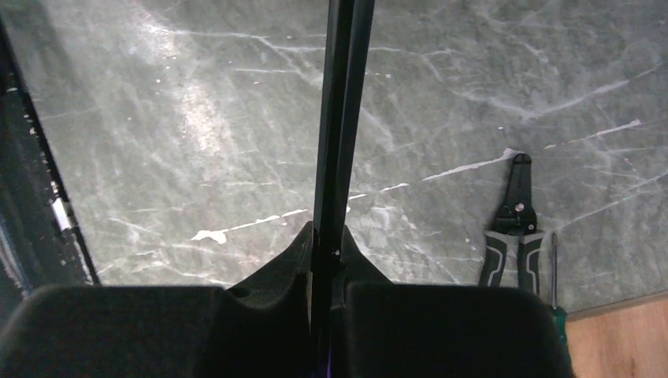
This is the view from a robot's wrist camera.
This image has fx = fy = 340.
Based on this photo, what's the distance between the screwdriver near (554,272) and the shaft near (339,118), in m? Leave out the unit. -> 0.333
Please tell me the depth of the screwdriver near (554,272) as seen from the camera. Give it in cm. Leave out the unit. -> 33.1
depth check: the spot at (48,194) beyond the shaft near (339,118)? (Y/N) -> Y
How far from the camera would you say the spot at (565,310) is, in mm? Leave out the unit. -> 343
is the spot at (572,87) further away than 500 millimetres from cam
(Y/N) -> N
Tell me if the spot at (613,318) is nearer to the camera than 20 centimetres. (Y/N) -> N
